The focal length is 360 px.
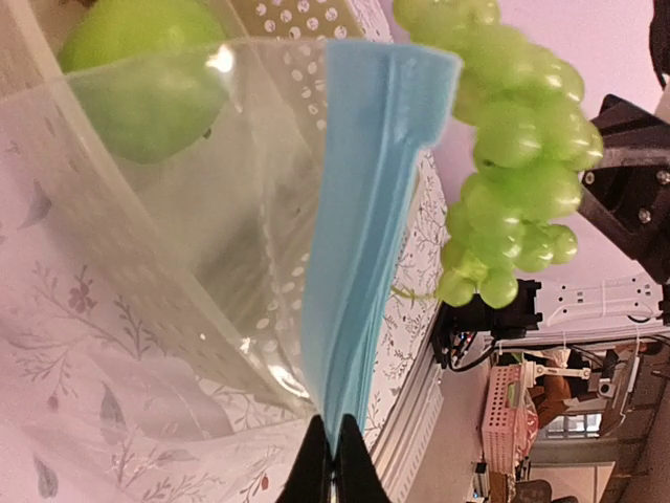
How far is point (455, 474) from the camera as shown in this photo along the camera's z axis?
21.65 inches

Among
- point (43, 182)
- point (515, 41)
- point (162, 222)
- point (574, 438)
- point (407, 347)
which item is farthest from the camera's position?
point (574, 438)

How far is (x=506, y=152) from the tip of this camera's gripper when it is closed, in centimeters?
9.6

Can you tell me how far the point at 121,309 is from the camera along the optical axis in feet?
0.486

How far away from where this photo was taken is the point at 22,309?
10.8 cm

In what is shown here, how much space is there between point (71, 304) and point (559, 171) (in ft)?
0.648

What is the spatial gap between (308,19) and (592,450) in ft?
14.837

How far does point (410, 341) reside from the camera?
422mm

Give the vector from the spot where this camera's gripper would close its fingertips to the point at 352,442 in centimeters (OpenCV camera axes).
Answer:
(0.4, -0.6, -1.8)

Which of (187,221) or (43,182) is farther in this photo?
(187,221)

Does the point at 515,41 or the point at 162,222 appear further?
the point at 162,222

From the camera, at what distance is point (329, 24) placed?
0.217 meters

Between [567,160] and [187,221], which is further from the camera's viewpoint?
[187,221]

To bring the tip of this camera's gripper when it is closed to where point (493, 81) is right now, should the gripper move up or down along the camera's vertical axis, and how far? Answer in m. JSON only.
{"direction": "up", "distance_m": 0.104}

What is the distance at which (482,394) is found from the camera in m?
0.742

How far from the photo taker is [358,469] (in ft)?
0.213

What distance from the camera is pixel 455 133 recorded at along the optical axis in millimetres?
603

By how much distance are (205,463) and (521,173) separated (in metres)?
0.209

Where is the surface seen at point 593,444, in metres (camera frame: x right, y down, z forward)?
(2.913, 2.209, 2.820)

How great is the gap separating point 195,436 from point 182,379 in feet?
0.111

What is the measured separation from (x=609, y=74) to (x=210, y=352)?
0.694m

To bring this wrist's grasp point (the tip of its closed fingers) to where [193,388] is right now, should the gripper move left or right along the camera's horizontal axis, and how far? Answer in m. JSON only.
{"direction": "left", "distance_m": 0.076}

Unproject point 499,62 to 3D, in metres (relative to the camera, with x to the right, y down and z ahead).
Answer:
(0.052, -0.058, 0.093)

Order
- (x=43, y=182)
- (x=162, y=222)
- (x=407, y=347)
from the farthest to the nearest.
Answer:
(x=407, y=347)
(x=162, y=222)
(x=43, y=182)

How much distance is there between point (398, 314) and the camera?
39.7cm

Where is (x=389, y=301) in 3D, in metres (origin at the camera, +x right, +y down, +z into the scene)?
(0.063, 0.059, 0.383)

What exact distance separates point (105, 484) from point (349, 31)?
30.3 centimetres
